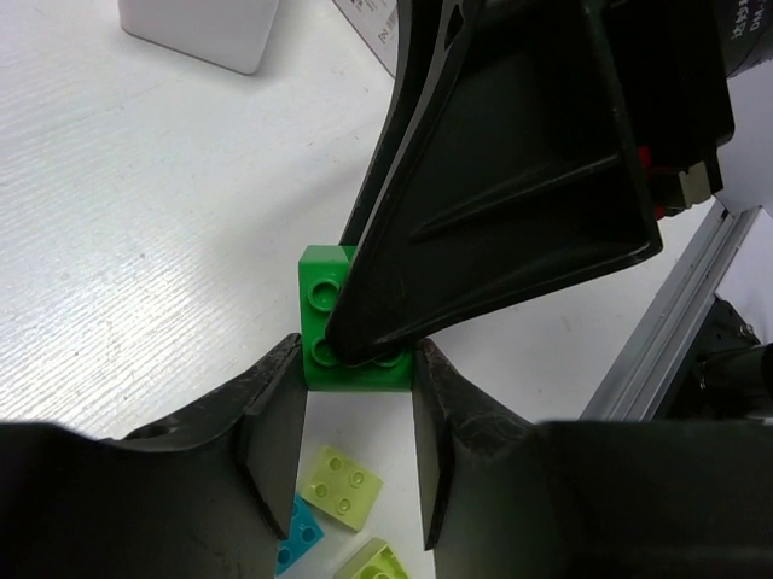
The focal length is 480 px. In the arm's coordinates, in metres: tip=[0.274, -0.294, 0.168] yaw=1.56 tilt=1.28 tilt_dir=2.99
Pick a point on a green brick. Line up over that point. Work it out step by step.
Green brick: pixel (342, 487)
Where the gripper would land: (360, 347)
Gap right in the image ≈ 0.047 m (measured parallel to the ground, though from here the point appears left of the landing spot)
Gap up in the image ≈ -0.045 m
Image right, in the arm's axes = (cos(yaw), sin(yaw)) = (cos(1.56), sin(1.56)) = (0.011, 1.000)
Image up, in the arm's axes = (-sin(yaw), cos(yaw)) = (-1.000, 0.011)
Move = gap right × image right + gap up × image up = 0.047 × (0.011, 1.000) + (-0.045) × (-1.000, 0.011) = (0.046, 0.047) m
New position = tip + move = (0.274, -0.294) + (0.046, 0.047) = (0.320, -0.247) m
Distance to move = √(0.046² + 0.047²) = 0.066 m
Lined up to begin with (within 0.02 m)? 0.066 ≥ 0.02, so no
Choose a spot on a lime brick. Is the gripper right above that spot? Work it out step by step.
Lime brick: pixel (375, 554)
Where the gripper would land: (360, 347)
Gap right in the image ≈ 0.068 m
Gap up in the image ≈ -0.080 m
Image right, in the arm's axes = (cos(yaw), sin(yaw)) = (cos(1.56), sin(1.56)) = (0.011, 1.000)
Image up, in the arm's axes = (-sin(yaw), cos(yaw)) = (-1.000, 0.011)
Move = gap right × image right + gap up × image up = 0.068 × (0.011, 1.000) + (-0.080) × (-1.000, 0.011) = (0.081, 0.067) m
New position = tip + move = (0.274, -0.294) + (0.081, 0.067) = (0.355, -0.227) m
Distance to move = √(0.081² + 0.067²) = 0.105 m
Lined up (within 0.02 m)? 0.105 ≥ 0.02, so no
